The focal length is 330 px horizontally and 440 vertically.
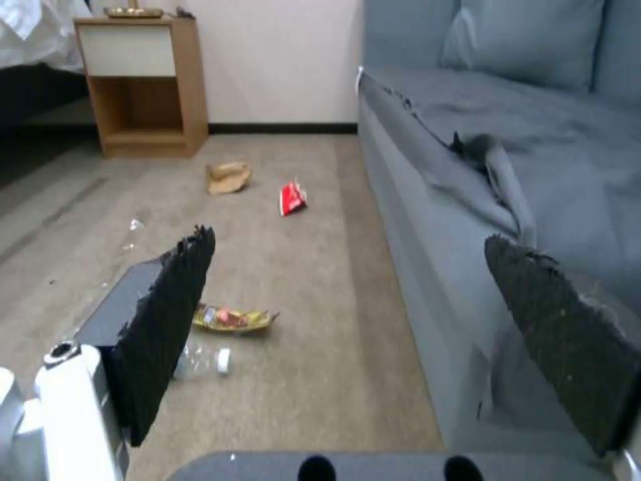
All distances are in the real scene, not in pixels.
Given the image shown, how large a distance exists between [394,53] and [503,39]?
0.500 metres

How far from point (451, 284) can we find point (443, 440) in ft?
0.751

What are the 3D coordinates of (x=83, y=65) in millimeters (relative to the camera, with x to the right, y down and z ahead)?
(-1026, -572, 1385)

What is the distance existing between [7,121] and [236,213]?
82.7cm

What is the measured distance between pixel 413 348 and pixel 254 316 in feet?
1.133

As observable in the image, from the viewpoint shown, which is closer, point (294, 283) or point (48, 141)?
point (294, 283)

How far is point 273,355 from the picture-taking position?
2.172ft

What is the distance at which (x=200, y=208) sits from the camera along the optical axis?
1.136 m

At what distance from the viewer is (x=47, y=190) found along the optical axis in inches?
48.10

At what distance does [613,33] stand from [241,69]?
1.483m

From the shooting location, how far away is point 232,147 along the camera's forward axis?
5.326 ft

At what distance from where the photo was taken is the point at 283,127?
1790 millimetres

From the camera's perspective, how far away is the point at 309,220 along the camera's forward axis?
3.558 feet

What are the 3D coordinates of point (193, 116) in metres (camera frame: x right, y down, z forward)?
(-0.616, -0.458, 1.567)

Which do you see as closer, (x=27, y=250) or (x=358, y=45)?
(x=27, y=250)

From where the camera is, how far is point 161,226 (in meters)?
1.038

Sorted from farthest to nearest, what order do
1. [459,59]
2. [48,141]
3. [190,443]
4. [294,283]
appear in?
[48,141] > [459,59] > [294,283] > [190,443]

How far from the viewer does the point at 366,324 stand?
2.411 ft

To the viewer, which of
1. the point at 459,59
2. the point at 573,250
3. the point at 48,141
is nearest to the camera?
the point at 573,250

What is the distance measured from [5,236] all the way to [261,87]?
115.0cm

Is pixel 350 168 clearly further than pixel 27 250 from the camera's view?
Yes

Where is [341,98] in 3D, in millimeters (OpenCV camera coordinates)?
(111, -581, 1741)

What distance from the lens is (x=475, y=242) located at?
39.2 cm
